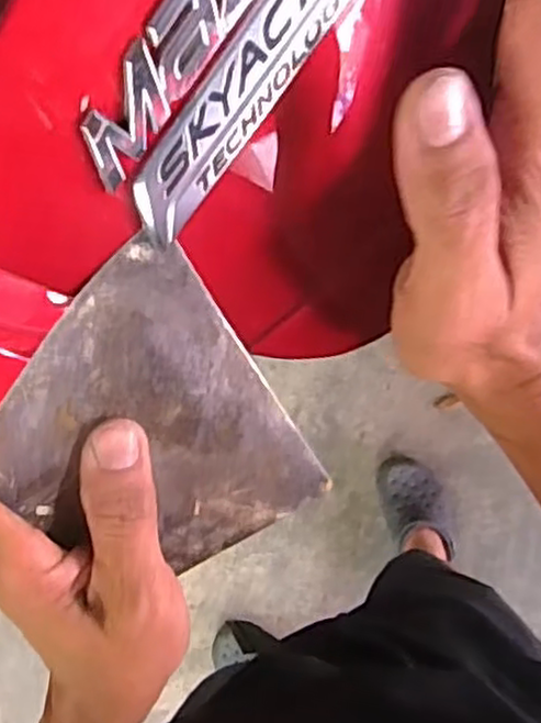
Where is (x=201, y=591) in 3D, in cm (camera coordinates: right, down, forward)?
(-12.8, 42.7, 135.9)

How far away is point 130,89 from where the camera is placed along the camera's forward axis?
214mm

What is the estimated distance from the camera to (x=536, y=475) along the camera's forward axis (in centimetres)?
30.8

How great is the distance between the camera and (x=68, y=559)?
10.08 inches

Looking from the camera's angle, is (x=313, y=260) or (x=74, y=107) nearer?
(x=74, y=107)

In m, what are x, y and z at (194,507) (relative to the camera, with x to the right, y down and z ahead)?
(-0.031, 0.059, 0.300)

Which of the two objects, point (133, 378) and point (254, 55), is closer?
point (254, 55)

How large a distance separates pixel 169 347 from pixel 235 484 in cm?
6.9

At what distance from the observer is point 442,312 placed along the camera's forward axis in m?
0.25

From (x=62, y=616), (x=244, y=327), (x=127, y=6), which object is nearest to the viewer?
(x=127, y=6)

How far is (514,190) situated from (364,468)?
1.18m

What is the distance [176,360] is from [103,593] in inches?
3.40

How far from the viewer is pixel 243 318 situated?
27.7 cm

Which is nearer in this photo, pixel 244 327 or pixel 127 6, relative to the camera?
pixel 127 6

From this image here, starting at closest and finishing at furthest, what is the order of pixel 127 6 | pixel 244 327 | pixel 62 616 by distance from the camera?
pixel 127 6 → pixel 62 616 → pixel 244 327

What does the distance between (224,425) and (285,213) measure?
0.08 metres

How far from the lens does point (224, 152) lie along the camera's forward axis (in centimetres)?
23.5

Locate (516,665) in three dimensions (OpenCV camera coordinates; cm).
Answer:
(17.8, 22.0, 54.0)

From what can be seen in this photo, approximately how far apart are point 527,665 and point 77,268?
46.3 cm

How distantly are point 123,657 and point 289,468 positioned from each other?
0.10 m

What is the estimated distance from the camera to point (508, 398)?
0.29 meters

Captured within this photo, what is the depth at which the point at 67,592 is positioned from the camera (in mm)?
254

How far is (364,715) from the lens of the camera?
41.2 centimetres
